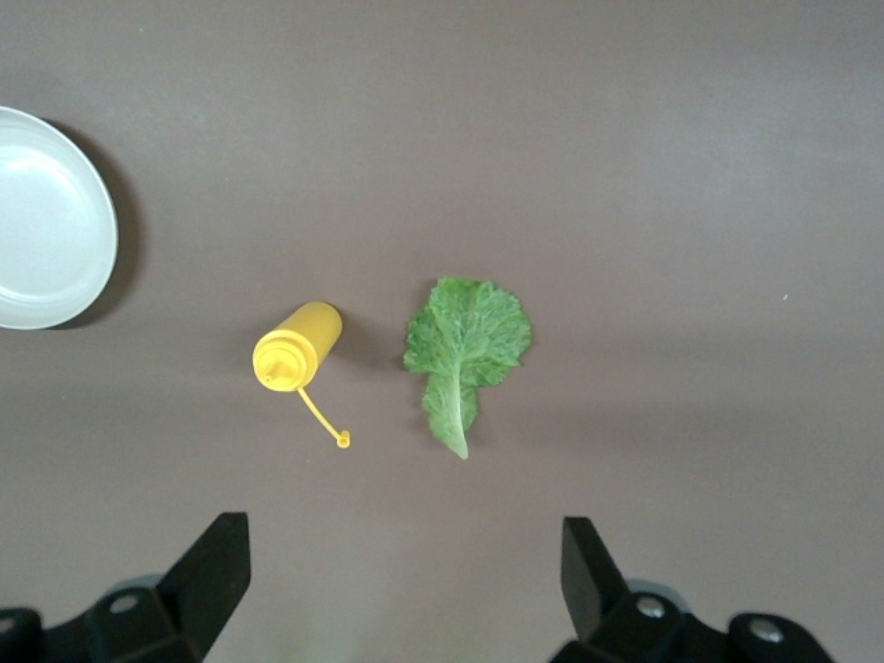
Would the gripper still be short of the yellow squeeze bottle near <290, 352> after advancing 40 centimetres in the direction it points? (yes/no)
no
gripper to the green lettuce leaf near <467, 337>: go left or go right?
right
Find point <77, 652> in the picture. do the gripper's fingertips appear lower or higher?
higher
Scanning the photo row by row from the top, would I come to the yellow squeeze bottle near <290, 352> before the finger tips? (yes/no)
yes
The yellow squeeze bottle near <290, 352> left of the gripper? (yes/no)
yes
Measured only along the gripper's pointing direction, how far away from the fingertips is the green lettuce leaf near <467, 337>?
35.3 centimetres
